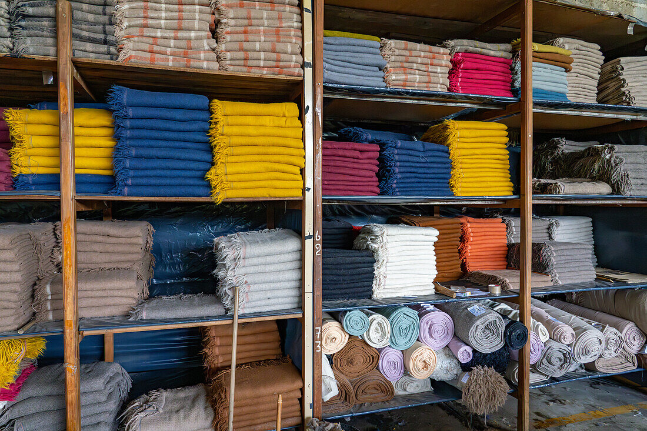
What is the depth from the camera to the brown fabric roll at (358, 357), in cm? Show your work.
Opposite edges: (343, 347), (374, 369)
Actual span parallel to the image plane ≈ 22.7 cm
Span in the image = √((374 − 343)² + (369 − 347)²) = 38 px
Focal length ≈ 380 px
Distance from the camera = focal length × actual span ÷ span in the image = 380 × 22.7 ÷ 38 = 227.0 cm
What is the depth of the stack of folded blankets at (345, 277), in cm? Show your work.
Opposite edges: (322, 274), (374, 274)
Actual span parallel to the image plane ≈ 29.4 cm
Span in the image = 374 − 322 = 52 px
Distance from the camera = focal length × actual span ÷ span in the image = 380 × 29.4 ÷ 52 = 214.8 cm
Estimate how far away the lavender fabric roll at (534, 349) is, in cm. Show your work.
Opposite edges: (511, 359), (539, 337)
Actual span parallel to the image plane ≈ 22.7 cm
Span in the image = √((539 − 511)² + (359 − 337)²) = 36 px
Distance from the camera = focal length × actual span ÷ span in the image = 380 × 22.7 ÷ 36 = 239.6 cm
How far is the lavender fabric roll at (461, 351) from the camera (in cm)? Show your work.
Opposite edges: (449, 342), (471, 359)
Actual span parallel to the image plane ≈ 17.3 cm
Span in the image = √((471 − 449)² + (359 − 342)²) = 28 px
Distance from the camera = focal length × actual span ÷ span in the image = 380 × 17.3 ÷ 28 = 234.8 cm
